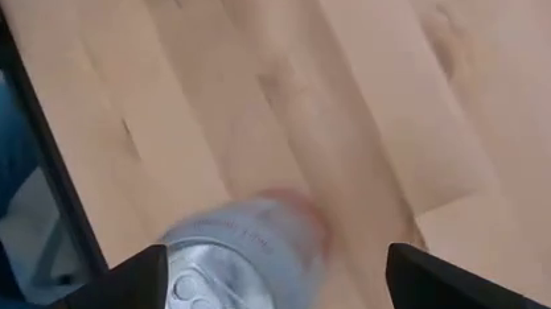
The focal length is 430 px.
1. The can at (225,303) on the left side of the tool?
yes
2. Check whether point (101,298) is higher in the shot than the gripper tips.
No.
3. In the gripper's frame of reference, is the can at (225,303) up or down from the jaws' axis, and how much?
0.033 m down.
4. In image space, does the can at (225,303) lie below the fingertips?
Yes.
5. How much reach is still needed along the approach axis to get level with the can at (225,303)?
0.028 m forward.
